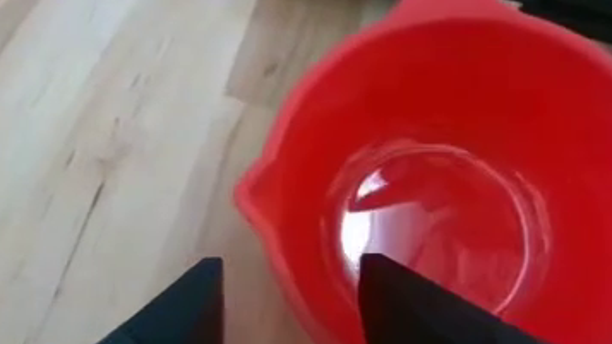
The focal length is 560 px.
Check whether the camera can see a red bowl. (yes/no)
Yes.
